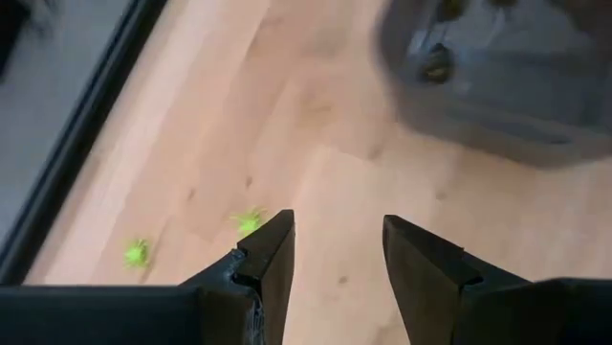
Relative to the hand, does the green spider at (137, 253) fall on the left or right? Left.
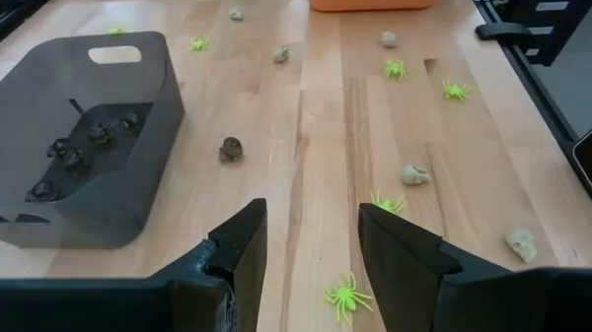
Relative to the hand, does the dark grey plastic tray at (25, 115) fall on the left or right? Left.
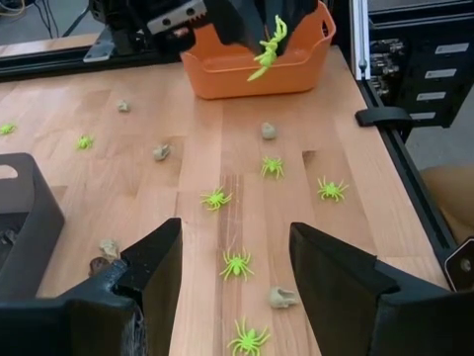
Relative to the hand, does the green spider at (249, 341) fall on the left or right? Right.
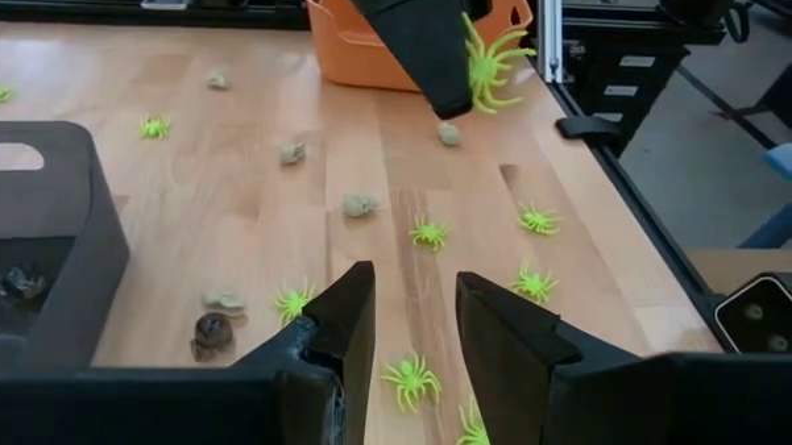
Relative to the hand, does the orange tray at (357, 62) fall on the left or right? Left.
